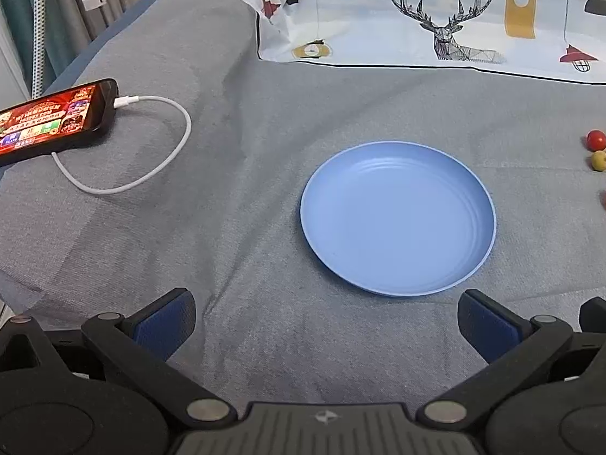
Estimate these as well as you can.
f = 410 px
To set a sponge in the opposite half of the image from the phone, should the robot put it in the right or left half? right
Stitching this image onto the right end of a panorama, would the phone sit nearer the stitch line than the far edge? yes
